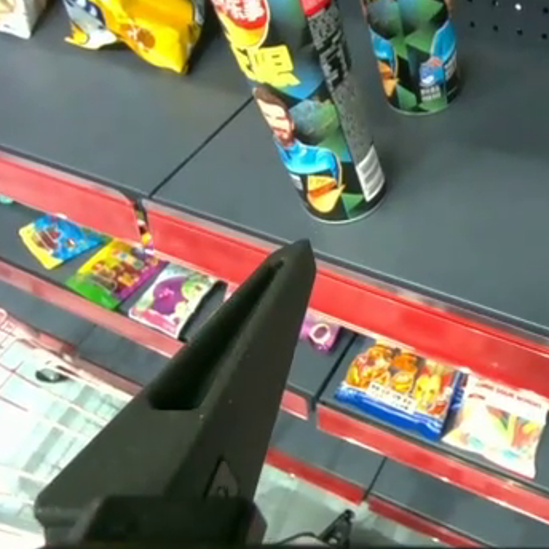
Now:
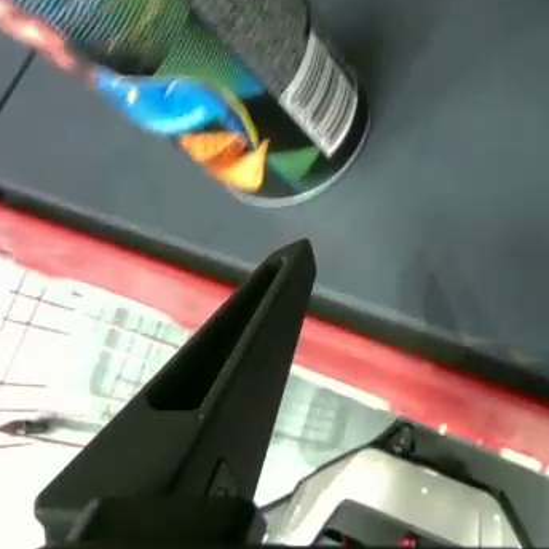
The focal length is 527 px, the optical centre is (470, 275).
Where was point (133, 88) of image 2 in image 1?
[305, 149]
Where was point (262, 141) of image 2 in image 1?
[342, 185]
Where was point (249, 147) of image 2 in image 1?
[336, 186]
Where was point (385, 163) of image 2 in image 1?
[393, 211]
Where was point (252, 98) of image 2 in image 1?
[346, 163]
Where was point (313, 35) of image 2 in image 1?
[373, 146]
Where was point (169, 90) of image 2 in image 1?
[318, 153]
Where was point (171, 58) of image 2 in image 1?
[325, 140]
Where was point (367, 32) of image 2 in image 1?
[391, 155]
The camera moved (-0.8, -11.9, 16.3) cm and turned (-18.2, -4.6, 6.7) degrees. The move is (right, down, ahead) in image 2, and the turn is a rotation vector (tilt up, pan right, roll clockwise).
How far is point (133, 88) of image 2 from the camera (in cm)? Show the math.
Same point in image 1: (305, 149)
Lens distortion: small
With the camera's turn undone = (305, 149) rotated by (18.2, 4.6, -6.7) degrees = (307, -22)
Shift in x = 307 - 133 = 174 px
Pixels from centre = 307 - 470 = -163 px
Depth = (focal length × move right - pixels from centre × move ahead) / shift = (527 × (-0.8) - (-163) × 16.3) / 174 = (-421.6 - (-2656.9)) / 174 = 2235.3 / 174 = 12.8 cm
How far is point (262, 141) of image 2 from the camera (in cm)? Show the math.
Same point in image 1: (342, 185)
Lens distortion: small
With the camera's turn undone = (342, 185) rotated by (18.2, 4.6, -6.7) degrees = (354, 15)
Shift in y = 15 - 141 = -126 px
Pixels from centre = 15 - 275 = -260 px
Depth = (focal length × move down - pixels from centre × move ahead) / shift = (527 × (-11.9) - (-260) × 16.3) / (-126) = (-6271.3 - (-4238)) / (-126) = -2033.3 / (-126) = 16.1 cm
